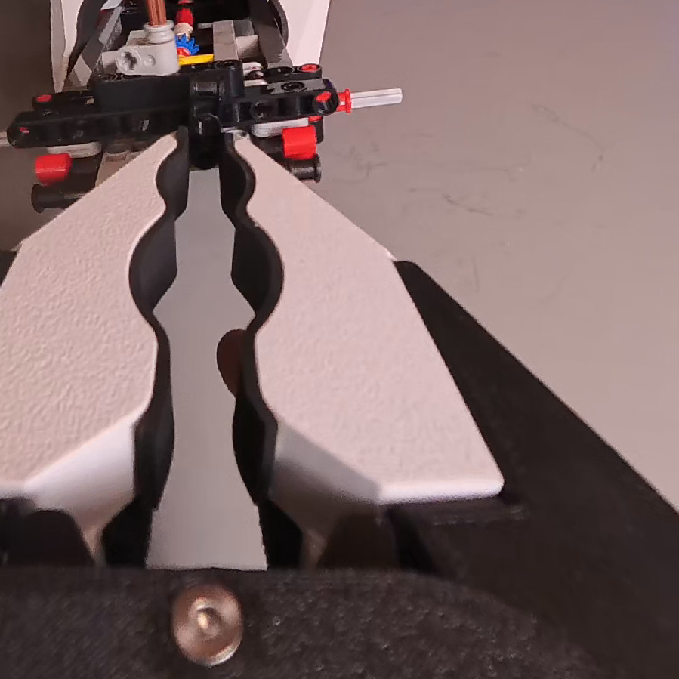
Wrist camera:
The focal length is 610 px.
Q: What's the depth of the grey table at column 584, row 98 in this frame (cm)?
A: 31.0
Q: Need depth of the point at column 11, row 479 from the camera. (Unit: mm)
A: 63
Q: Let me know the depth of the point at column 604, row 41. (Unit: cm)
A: 33.6
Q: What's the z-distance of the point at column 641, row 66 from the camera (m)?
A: 0.328
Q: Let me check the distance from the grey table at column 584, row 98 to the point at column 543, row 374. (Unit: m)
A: 0.158
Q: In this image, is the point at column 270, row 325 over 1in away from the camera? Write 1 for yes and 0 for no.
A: 1
